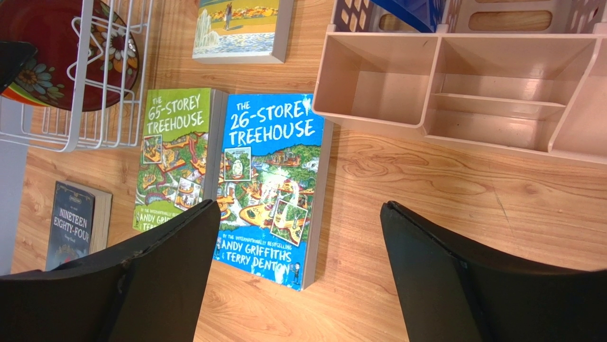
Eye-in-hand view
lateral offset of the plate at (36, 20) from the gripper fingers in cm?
32.4 left
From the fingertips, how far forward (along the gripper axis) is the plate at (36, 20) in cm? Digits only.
29.7
